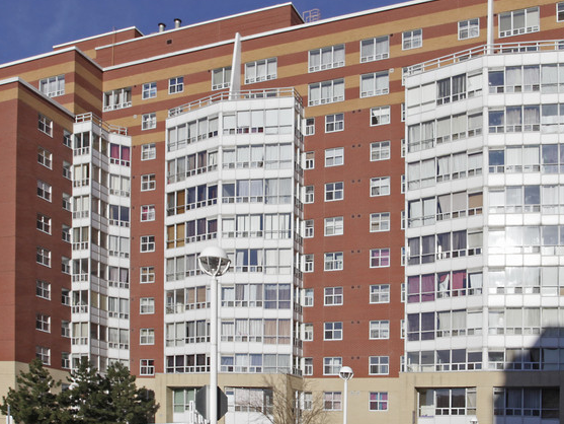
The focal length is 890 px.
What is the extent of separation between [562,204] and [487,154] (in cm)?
594

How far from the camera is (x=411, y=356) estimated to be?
62468 millimetres

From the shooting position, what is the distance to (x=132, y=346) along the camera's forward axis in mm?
74326

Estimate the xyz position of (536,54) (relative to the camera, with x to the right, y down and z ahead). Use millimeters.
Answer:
(17252, -10685, 60669)

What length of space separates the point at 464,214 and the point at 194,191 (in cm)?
2137

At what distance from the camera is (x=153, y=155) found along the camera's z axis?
77321 millimetres

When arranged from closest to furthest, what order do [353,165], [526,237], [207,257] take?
[207,257]
[526,237]
[353,165]

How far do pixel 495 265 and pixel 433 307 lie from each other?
5.44 m

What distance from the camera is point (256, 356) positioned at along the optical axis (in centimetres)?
6574

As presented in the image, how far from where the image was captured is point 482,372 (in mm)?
58838

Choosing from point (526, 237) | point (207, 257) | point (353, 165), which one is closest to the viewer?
point (207, 257)

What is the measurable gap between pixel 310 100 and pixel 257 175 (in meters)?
8.90

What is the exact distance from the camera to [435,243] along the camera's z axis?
6263 cm

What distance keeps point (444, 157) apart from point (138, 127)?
95.6ft

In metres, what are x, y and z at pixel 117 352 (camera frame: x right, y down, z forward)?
(-13.82, 11.81, 74.49)

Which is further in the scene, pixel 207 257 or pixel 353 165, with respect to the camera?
pixel 353 165

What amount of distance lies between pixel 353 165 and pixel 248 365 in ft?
58.0

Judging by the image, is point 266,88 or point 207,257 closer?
point 207,257

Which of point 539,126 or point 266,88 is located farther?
point 266,88

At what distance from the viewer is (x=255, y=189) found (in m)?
67.8

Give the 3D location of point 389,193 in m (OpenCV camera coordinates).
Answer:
(8.26, -1.44, 68.49)

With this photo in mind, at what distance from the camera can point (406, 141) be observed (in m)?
66.1

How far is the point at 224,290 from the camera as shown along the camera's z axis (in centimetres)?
6662
